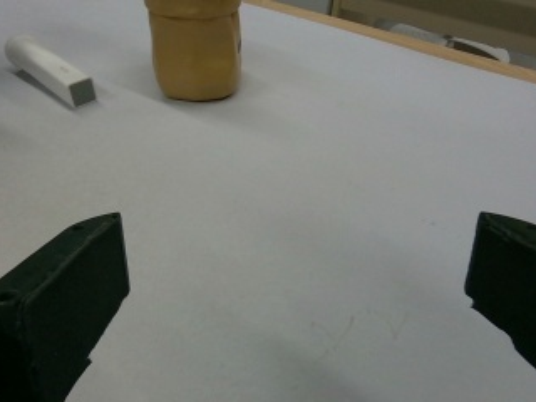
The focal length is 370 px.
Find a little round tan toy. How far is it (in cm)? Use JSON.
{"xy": [195, 24], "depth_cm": 23.7}
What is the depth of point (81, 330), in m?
0.07
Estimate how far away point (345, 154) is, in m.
0.24
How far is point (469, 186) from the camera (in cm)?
22.3
